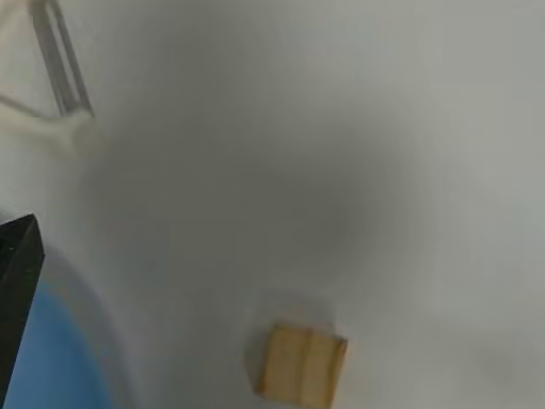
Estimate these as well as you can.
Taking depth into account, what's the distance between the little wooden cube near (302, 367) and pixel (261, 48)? 13.2 cm.
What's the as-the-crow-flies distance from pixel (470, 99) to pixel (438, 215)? 5.1 cm.
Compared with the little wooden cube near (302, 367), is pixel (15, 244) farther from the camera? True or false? False.
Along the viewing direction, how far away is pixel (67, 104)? 26.8 cm.
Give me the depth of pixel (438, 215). 27.1 cm.
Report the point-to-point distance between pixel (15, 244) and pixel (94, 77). 18.2 cm.
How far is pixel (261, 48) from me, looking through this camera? 28.6 cm.
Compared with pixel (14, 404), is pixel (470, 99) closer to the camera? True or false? False.
